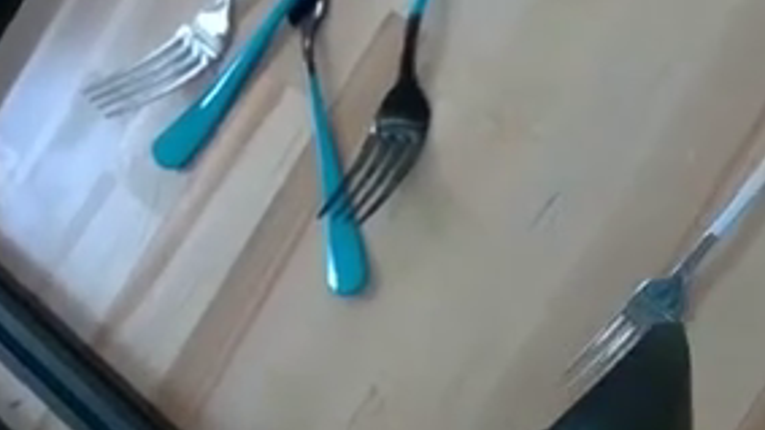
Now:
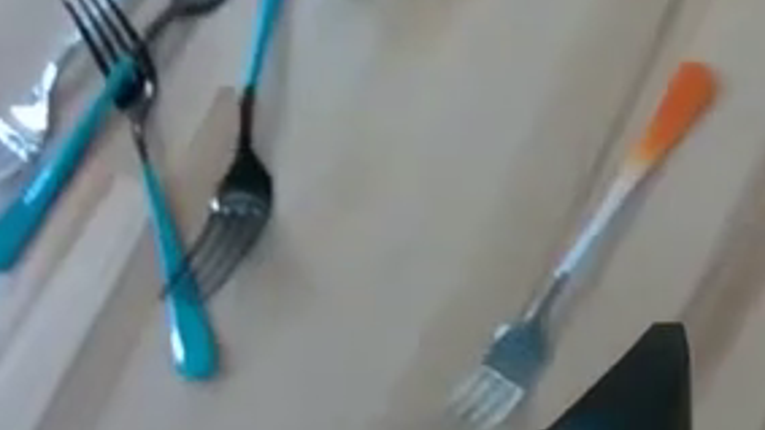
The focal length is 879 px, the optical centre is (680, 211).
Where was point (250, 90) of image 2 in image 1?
[415, 17]
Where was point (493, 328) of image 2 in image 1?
[636, 280]
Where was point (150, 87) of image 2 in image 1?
[320, 6]
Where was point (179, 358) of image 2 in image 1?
[332, 274]
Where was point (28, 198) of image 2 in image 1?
[204, 103]
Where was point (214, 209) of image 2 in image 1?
[373, 132]
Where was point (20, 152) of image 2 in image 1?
[202, 57]
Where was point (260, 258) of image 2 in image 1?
[415, 183]
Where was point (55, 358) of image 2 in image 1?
[221, 257]
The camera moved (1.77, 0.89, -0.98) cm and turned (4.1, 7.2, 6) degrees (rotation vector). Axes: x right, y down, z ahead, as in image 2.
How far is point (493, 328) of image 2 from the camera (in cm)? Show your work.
Match in image 1: (636, 280)
Lens distortion: small
With the camera's turn undone = (636, 280) rotated by (-4.1, -7.2, -6) degrees = (534, 355)
Shift in x = 534 − 493 = 41 px
Pixels from centre = 534 − 680 = -146 px
Depth = (focal length × move right − pixels from centre × move ahead) ÷ shift = (879 × 1.77 − (-146) × (-0.98)) ÷ 41 = (1555.83 − 143.08) ÷ 41 = 1412.75 ÷ 41 = 34.5 cm
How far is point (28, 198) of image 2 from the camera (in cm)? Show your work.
Match in image 1: (204, 103)
Lens distortion: too large to triangulate
Depth ≈ 37.5 cm
